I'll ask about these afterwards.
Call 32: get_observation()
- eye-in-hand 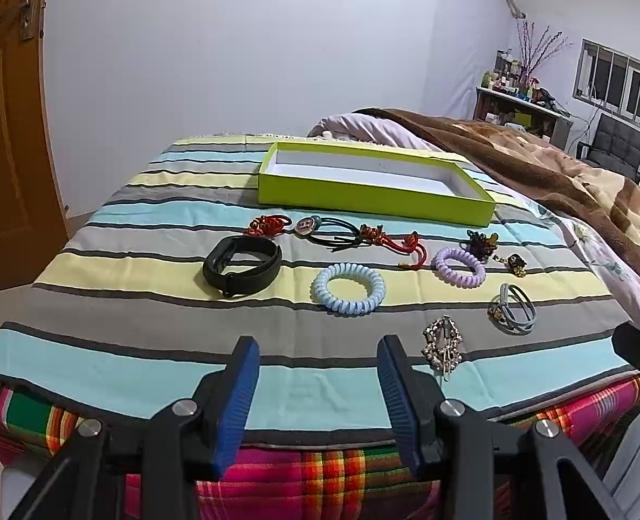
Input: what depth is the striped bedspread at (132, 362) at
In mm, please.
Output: It's 166 mm away.
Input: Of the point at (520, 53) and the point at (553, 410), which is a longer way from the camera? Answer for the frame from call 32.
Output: The point at (520, 53) is further away.
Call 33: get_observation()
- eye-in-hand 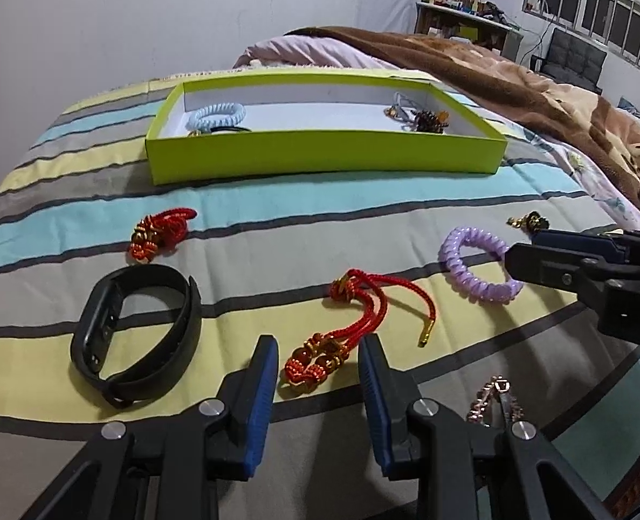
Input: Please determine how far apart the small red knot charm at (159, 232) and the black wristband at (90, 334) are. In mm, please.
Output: Around 67 mm.
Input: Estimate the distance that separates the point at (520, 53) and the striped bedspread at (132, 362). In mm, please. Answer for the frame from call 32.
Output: About 3106 mm.
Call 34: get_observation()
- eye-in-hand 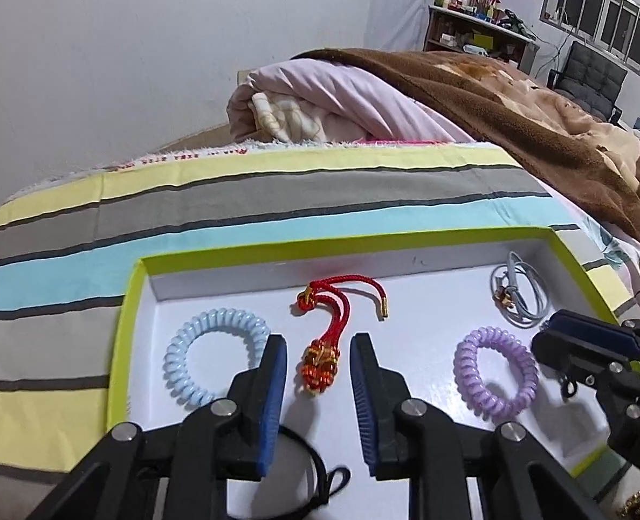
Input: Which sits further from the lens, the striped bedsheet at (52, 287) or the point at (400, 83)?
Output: That's the point at (400, 83).
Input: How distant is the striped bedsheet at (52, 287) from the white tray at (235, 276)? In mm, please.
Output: Looks like 130 mm.
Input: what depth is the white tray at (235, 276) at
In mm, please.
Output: 170 mm from the camera.
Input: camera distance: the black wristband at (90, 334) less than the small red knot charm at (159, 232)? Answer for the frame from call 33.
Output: Yes.
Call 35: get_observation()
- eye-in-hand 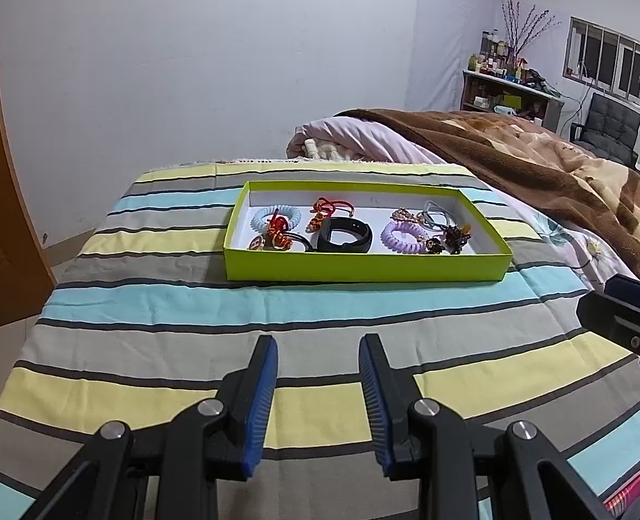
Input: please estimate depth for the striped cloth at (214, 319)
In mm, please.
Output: I'd say 250 mm.
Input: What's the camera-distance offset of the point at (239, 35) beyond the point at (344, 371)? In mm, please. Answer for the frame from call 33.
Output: Roughly 1042 mm.
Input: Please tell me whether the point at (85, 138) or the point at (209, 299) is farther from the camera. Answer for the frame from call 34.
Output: I'd go with the point at (85, 138).
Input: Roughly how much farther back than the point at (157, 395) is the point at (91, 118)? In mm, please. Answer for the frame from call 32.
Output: 838 mm more distance.
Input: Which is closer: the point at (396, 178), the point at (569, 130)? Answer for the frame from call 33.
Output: It looks like the point at (396, 178) is nearer.
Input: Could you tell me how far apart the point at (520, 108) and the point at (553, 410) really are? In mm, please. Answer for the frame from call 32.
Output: About 2705 mm.
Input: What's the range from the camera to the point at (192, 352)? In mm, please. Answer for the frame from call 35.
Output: I'd estimate 222 mm.
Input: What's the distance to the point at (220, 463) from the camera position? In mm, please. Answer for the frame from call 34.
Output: I'd estimate 64 mm.
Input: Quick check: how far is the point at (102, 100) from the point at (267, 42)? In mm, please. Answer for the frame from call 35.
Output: I'd say 714 mm.
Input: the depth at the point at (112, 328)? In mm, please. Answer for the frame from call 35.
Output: Approximately 228 mm.
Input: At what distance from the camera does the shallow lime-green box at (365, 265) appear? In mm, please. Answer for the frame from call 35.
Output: The shallow lime-green box at (365, 265) sits about 282 mm away.
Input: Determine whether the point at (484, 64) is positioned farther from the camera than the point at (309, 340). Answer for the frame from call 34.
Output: Yes.
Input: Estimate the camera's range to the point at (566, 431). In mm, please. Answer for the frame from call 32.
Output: I'd estimate 146 mm.
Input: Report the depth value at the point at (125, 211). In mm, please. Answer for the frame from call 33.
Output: Depth: 180 mm.
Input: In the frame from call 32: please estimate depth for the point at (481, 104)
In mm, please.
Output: The camera is 2179 mm from the point at (481, 104).
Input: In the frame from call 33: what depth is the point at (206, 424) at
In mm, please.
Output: It's roughly 69 mm from the lens.
